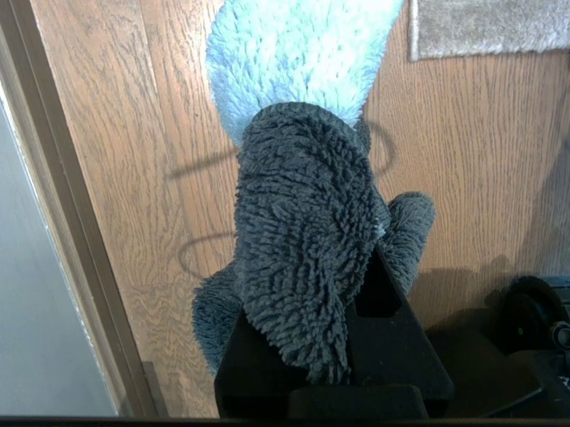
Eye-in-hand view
1. Work out which of pixel [1, 332] and pixel [107, 294] is closer to the camera. Reply in plain English.
The nearer to the camera, of pixel [1, 332] and pixel [107, 294], is pixel [1, 332].
2. the depth at pixel [115, 93]? Reply in plain English.
The distance between the lens and pixel [115, 93] is 44.5 cm.
3. What is the true 3D distance from pixel [14, 345] to pixel [115, 93]? Reply in plain English.
The distance from pixel [14, 345] to pixel [115, 93] is 28.8 cm.
4. Between pixel [107, 294] and pixel [447, 87], what's the distance? Reply in plain English.
The real-world distance between pixel [107, 294] and pixel [447, 87] is approximately 50.6 cm.
5. Guess how far pixel [95, 135] is from the lens. Reply in plain English.
The depth of pixel [95, 135] is 46.4 cm.
6. How much depth separates pixel [14, 345] from pixel [447, 87]? Reply in plain English.
The camera's distance to pixel [447, 87] is greater than its distance to pixel [14, 345] by 6.8 cm.
